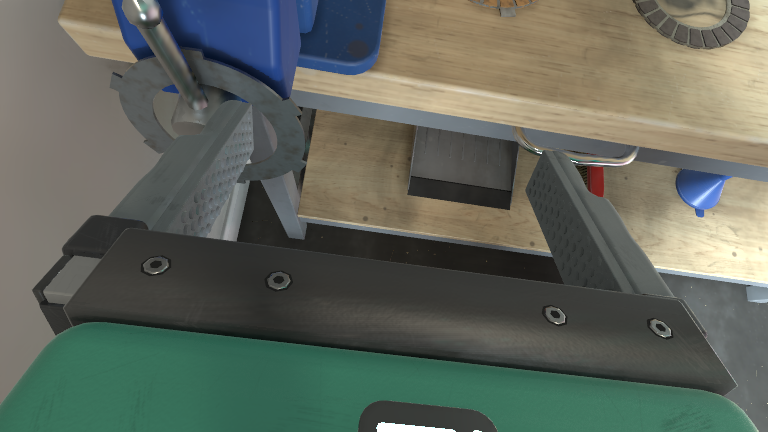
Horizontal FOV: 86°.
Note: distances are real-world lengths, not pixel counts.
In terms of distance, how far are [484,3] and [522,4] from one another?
30mm

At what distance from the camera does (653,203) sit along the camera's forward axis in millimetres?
1009

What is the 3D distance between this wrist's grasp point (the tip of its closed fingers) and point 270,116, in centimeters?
9.3

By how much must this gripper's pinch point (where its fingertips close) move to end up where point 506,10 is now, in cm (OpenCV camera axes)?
(8.8, -12.9, 15.2)

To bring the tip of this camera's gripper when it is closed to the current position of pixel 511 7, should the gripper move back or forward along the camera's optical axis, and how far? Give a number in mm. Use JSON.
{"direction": "forward", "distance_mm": 153}

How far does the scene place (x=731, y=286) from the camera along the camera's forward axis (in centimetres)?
124.3

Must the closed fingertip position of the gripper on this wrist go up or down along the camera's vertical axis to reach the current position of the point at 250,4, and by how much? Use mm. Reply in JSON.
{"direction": "up", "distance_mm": 66}

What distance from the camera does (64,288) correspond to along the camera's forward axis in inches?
3.00

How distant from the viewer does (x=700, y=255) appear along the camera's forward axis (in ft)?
3.234

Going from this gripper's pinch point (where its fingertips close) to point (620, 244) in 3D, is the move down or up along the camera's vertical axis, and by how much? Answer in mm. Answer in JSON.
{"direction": "down", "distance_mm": 34}

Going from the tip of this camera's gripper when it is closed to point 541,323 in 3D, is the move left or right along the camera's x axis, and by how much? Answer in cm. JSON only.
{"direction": "right", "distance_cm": 2.3}

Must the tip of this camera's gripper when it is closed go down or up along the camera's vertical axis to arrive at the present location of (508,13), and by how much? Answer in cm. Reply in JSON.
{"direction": "up", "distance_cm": 12.7}

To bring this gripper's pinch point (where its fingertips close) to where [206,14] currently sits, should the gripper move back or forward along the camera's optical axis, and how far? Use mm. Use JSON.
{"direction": "forward", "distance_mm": 23}

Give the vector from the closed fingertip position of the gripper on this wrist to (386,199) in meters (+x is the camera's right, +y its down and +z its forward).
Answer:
(0.000, -0.011, 0.774)

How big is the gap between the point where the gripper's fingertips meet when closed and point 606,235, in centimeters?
7.9

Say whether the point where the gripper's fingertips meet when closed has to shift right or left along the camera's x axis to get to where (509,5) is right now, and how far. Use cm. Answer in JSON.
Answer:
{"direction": "right", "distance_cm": 9.0}

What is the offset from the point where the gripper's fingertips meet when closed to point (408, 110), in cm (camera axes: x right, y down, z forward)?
(2.0, -8.4, 27.1)

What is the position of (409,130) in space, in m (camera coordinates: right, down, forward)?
(0.061, -0.204, 0.989)
